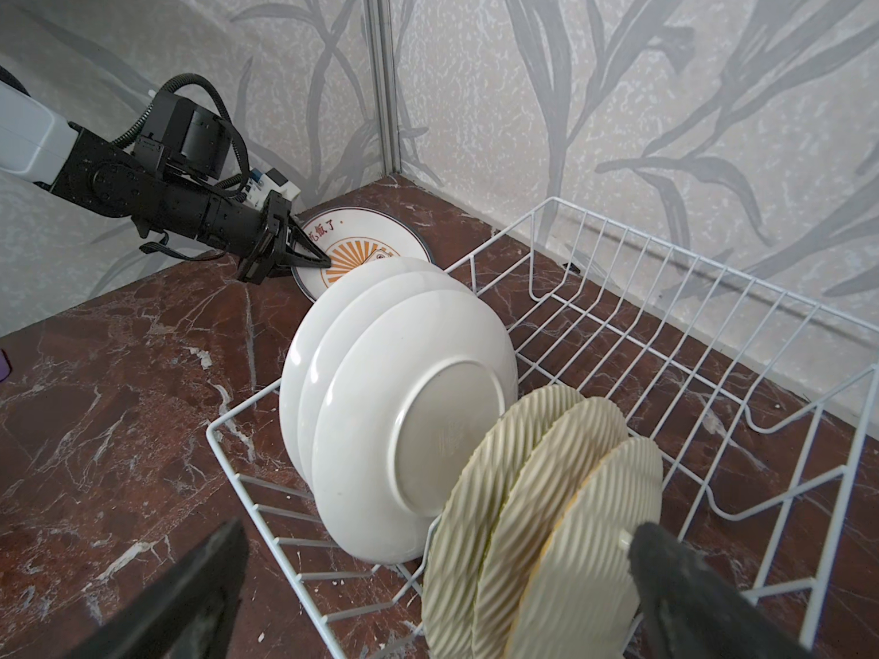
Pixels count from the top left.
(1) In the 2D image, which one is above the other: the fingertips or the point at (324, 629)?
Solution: the fingertips
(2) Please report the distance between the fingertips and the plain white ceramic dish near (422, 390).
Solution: about 16.4 cm
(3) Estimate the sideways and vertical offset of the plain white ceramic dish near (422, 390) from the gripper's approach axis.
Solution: 1.0 cm left; 6.9 cm down
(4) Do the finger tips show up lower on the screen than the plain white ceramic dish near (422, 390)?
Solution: yes
